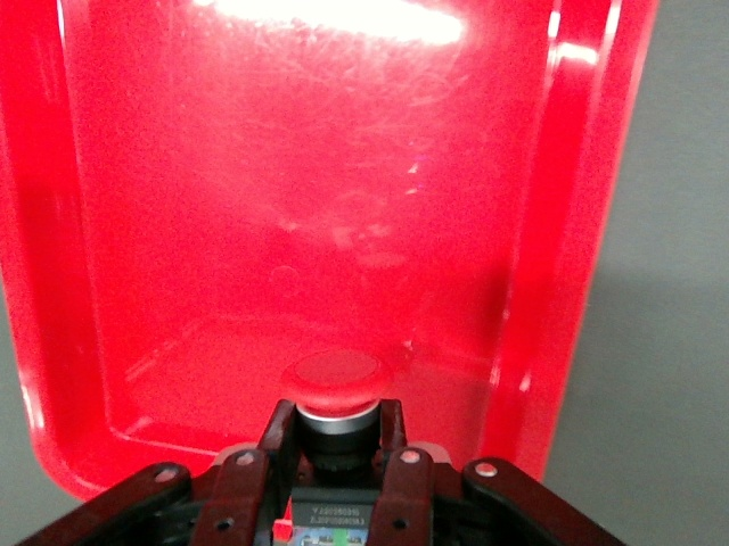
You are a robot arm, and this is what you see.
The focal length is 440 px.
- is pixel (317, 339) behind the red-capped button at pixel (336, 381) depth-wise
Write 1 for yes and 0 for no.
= 1
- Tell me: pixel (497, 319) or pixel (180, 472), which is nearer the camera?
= pixel (180, 472)
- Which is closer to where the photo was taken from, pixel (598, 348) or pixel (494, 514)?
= pixel (494, 514)
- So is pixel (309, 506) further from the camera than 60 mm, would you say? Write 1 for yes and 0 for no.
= 1
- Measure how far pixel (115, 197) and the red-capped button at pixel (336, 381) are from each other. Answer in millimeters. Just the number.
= 157
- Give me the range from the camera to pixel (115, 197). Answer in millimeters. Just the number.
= 220
